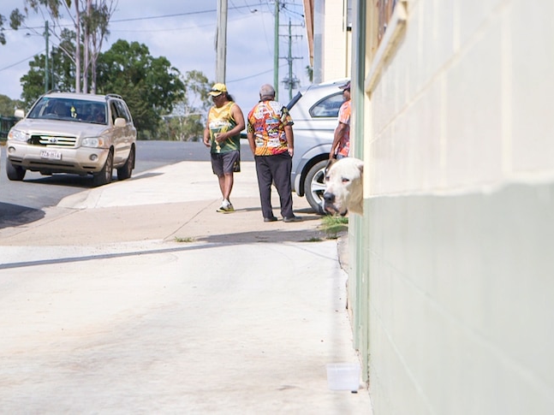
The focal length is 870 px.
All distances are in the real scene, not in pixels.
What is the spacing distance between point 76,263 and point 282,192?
3.53 meters

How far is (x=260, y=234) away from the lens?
10.2m

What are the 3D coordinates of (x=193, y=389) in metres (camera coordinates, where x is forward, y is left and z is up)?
(4.10, 0.39, -0.86)

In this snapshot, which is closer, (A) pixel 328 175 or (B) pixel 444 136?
(B) pixel 444 136

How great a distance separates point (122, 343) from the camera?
507cm

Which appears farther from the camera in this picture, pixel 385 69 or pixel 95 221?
pixel 95 221

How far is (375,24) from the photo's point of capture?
3739mm

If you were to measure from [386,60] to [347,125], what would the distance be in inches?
241

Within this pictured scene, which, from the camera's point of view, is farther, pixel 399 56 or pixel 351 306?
pixel 351 306

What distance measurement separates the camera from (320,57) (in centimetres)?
2196

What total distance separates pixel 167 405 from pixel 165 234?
22.3 ft

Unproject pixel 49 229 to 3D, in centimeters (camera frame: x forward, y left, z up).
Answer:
(1129, 293, -29)

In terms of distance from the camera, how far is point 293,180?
11.7 m

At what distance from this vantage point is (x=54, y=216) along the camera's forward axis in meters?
13.1

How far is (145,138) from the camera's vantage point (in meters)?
78.2

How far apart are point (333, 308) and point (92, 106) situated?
41.9 ft

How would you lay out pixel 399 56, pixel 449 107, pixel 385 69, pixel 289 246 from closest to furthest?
pixel 449 107
pixel 399 56
pixel 385 69
pixel 289 246

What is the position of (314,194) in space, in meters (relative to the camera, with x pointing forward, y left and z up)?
(11.80, -0.51, 0.17)

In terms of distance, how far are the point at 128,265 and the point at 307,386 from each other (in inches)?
170

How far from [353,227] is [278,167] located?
238 inches

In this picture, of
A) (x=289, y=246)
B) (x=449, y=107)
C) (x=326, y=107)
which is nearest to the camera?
(x=449, y=107)

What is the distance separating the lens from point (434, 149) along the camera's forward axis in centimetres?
179

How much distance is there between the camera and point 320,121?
463 inches
